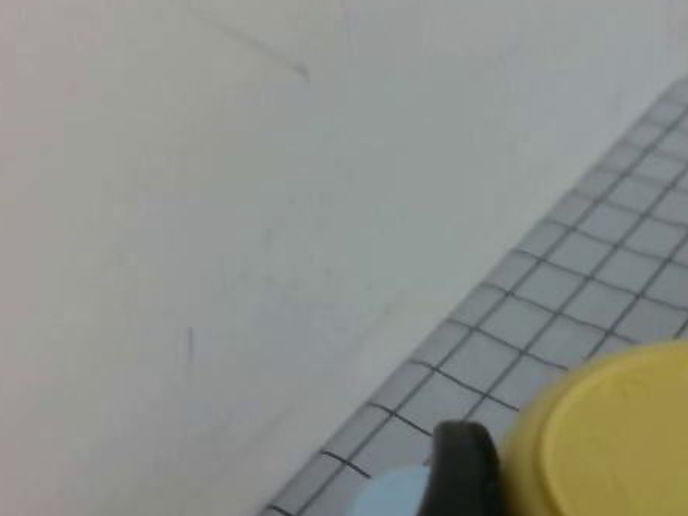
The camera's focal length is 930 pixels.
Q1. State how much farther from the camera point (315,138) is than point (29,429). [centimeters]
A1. 8.0

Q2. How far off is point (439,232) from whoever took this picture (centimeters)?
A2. 66.1

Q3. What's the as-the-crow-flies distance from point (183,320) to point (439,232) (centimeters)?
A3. 23.5

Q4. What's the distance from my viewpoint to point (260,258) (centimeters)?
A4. 51.8

